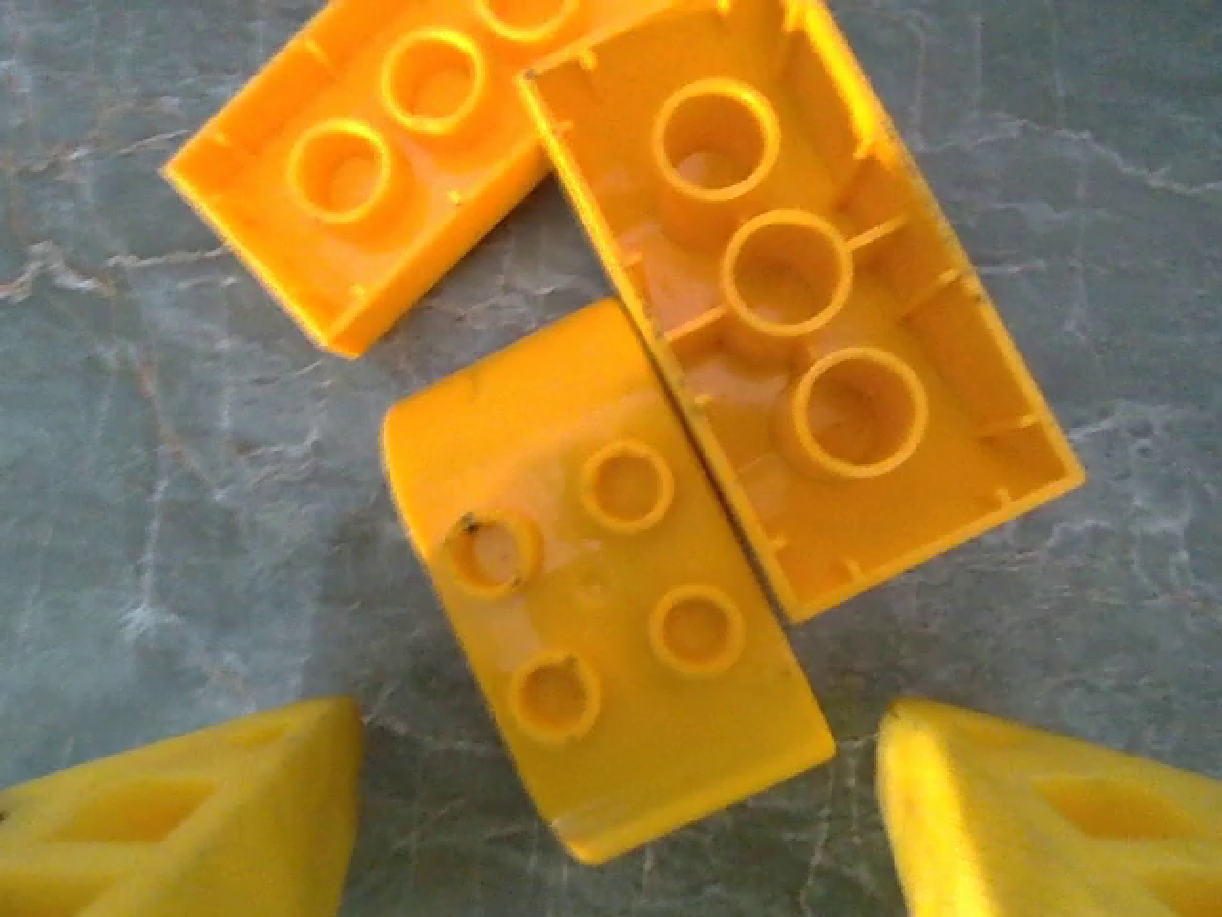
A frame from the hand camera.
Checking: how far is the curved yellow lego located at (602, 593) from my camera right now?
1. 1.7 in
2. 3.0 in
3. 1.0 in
2. 3.0 in

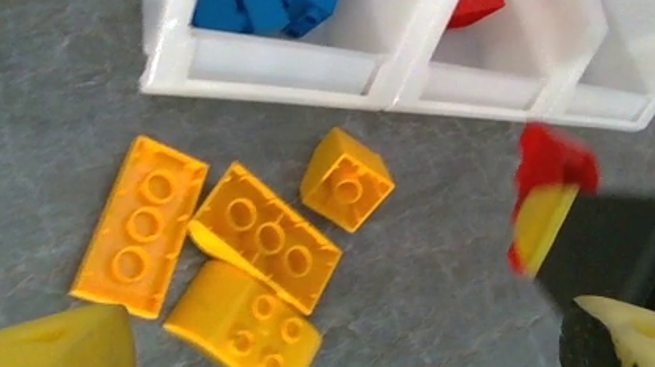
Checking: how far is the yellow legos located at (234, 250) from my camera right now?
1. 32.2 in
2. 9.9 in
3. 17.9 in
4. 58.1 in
2. 9.9 in

